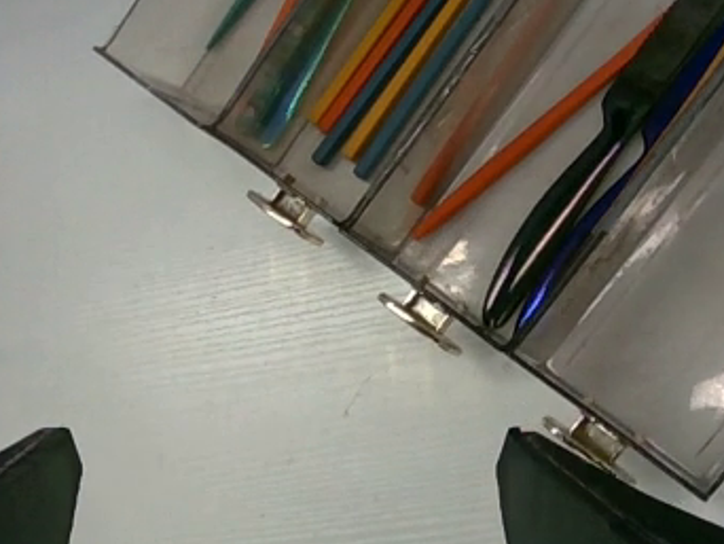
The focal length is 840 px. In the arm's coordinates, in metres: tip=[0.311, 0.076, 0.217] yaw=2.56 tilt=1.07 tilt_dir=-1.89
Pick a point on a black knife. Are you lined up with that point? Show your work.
Black knife: at (697, 15)
Going straight down, the gripper lands at: (512, 454)
Offset right in the picture ~ 0.082 m
Offset up in the picture ~ 0.171 m
Picture right, in the arm's axes = (cos(yaw), sin(yaw)) = (cos(2.56), sin(2.56)) = (-0.836, 0.549)
Picture up, in the arm's axes = (-sin(yaw), cos(yaw)) = (-0.549, -0.836)
Move = offset right * picture right + offset up * picture up = 0.082 * (-0.836, 0.549) + 0.171 * (-0.549, -0.836) = (-0.162, -0.098) m
Goal = tip + move = (0.311, 0.076) + (-0.162, -0.098) = (0.149, -0.022) m
Length of the move = sqrt((-0.162)**2 + (-0.098)**2) = 0.189 m
Lined up (within 0.02 m)? 0.189 >= 0.02, so no
